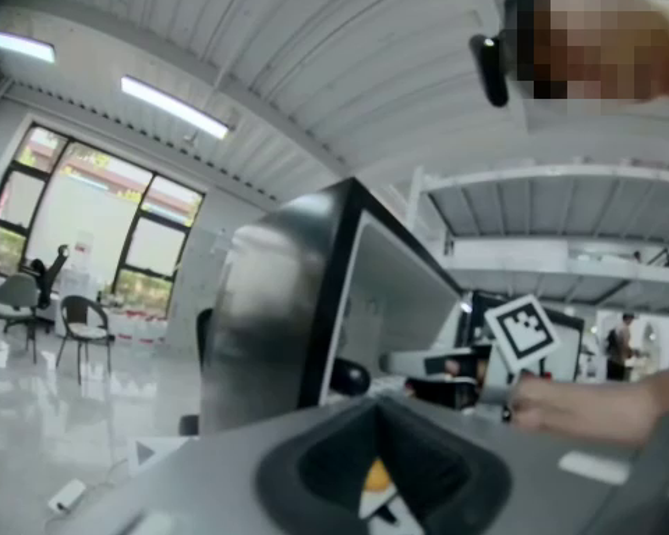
i need the depth for the surface at (388, 404)
Answer in centimeters. No need to be exact. Answer in a sentence.
I'd estimate 9 centimeters.
From the camera, how far is the surface at (506, 237), in centimeters? No need to be exact. Tell me briefly.
111 centimeters from the camera.
Is the surface at (485, 280) set back farther from the camera than the surface at (356, 173)? Reply YES or NO.
NO
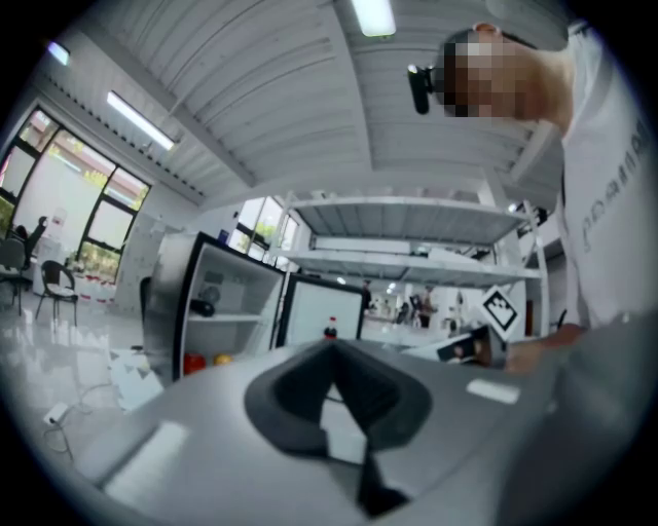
i need the depth for the surface at (313, 288)
Answer in centimeters. No need to be exact. Answer in a sentence.
I'd estimate 69 centimeters.
From the camera, how far is the surface at (444, 145), in centimeters? No need to be exact. Tell me briefly.
125 centimeters from the camera.
Is the surface at (242, 208) set back farther from the camera than the surface at (244, 299)? Reply YES or NO.
YES
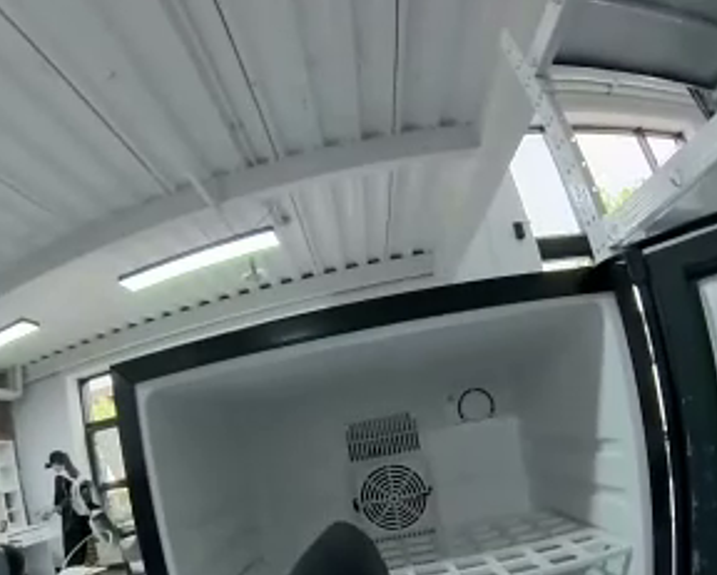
i need the depth for the surface at (235, 202)
Answer in centimeters. No need to be exact. Answer in a sentence.
I'd estimate 242 centimeters.
From the camera, how far is the surface at (150, 242), in centimeters? No need to be exact. Tell me briefly.
274 centimeters from the camera.
Is the surface at (561, 449) set back farther from the camera than the surface at (514, 195)? Reply YES or NO.
NO
